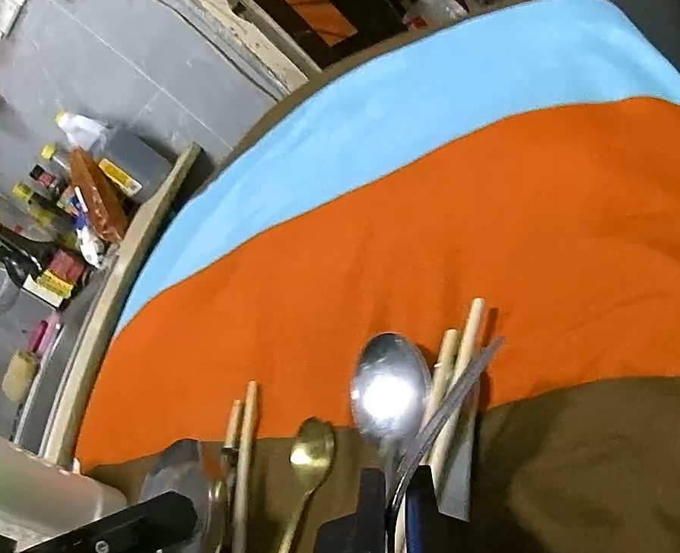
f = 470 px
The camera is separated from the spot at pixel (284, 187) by 34.6 cm.
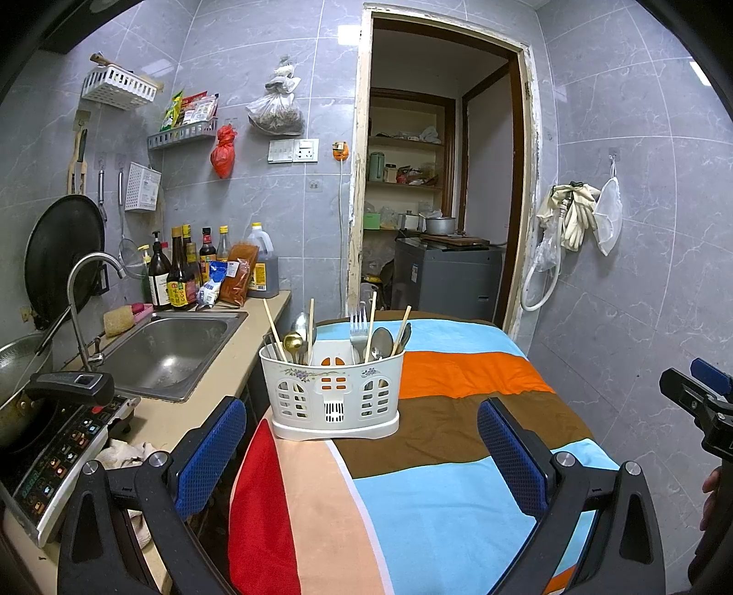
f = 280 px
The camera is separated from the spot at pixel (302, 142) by 80.4 cm.
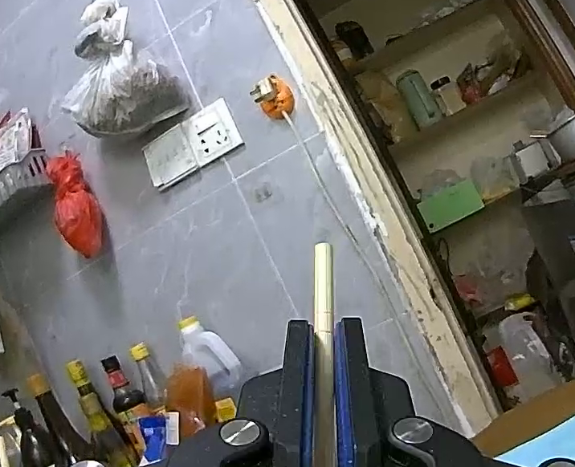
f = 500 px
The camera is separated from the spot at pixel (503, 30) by 187.2 cm.
